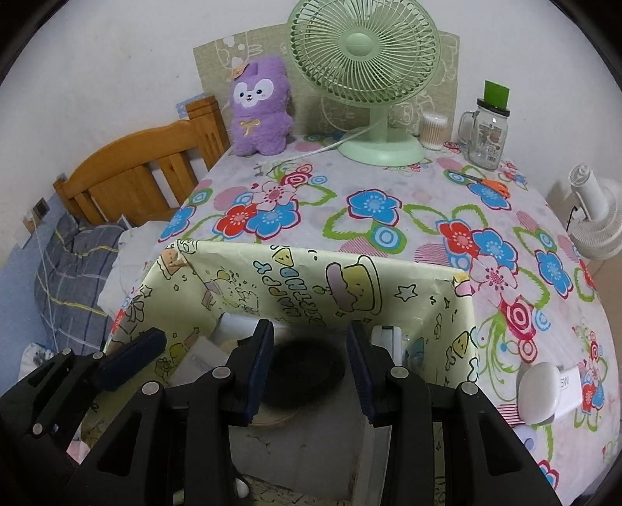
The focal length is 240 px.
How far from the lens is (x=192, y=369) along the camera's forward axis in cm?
14.8

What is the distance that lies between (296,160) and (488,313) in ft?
1.289

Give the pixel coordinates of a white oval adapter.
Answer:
(542, 392)

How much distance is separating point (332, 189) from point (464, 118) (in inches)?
13.66

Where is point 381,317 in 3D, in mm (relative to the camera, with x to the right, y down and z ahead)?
(48, 33, 149)

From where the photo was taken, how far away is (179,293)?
158mm

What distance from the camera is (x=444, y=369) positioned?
0.100 meters

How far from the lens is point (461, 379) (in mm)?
83

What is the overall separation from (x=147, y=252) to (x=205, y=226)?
0.624 feet

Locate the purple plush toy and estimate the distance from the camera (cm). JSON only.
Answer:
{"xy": [262, 104], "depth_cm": 37.9}

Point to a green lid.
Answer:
(496, 95)

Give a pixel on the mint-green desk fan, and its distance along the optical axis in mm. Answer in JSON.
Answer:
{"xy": [366, 78], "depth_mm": 244}

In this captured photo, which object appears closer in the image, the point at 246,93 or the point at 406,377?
the point at 406,377

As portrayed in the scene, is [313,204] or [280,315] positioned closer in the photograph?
[280,315]

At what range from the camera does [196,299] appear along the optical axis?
0.568 feet

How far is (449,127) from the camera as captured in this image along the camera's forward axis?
0.431 m

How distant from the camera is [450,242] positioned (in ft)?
0.821

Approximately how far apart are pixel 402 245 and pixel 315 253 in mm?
162

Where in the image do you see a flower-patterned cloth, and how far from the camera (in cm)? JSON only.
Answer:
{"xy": [389, 217], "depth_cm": 28.7}

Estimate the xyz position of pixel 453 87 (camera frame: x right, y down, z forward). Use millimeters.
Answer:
(328, -404, 351)

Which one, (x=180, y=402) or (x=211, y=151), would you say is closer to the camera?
(x=180, y=402)

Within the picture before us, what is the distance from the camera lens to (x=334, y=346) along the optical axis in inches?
7.02
